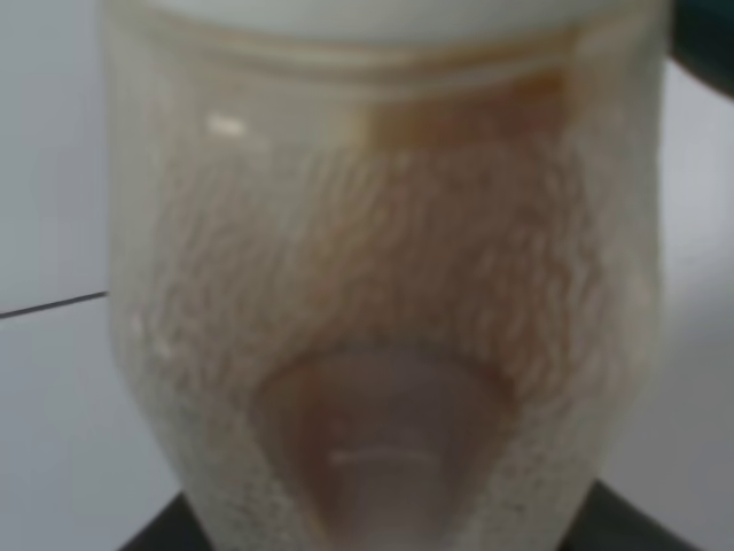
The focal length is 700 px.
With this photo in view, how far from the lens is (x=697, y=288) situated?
17.5cm

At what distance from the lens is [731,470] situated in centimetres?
17.8

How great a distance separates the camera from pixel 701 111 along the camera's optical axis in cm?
16.4

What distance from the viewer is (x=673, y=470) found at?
0.647 ft

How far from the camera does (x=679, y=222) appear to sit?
0.579 ft

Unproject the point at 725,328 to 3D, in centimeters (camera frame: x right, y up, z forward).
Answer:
(8.7, -1.4, 17.0)

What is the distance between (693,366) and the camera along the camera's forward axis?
0.598 feet

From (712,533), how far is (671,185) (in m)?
0.09

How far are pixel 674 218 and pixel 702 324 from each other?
27 mm

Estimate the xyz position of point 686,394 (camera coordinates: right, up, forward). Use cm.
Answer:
(8.5, -3.3, 18.7)

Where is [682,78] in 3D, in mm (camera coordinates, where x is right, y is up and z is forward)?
(75, 45, 166)

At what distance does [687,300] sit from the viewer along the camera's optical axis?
17.9cm

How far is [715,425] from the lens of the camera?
18.0 cm

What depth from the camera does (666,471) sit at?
200 mm

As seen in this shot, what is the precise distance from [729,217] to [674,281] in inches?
0.94
